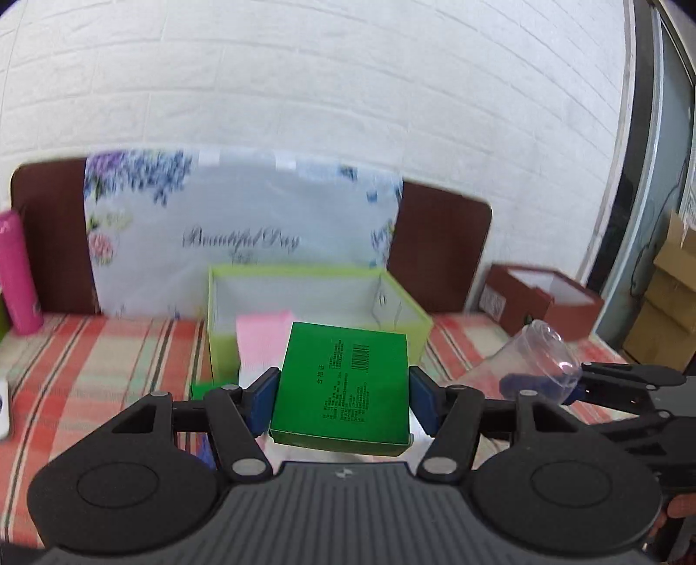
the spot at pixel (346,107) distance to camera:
0.421 meters
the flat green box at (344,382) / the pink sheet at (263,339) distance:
0.201 meters
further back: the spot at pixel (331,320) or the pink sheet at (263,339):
the spot at pixel (331,320)
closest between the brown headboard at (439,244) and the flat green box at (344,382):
the flat green box
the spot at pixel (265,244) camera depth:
0.460 meters
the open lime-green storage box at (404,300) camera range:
0.470 meters
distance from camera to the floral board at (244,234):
0.444 meters
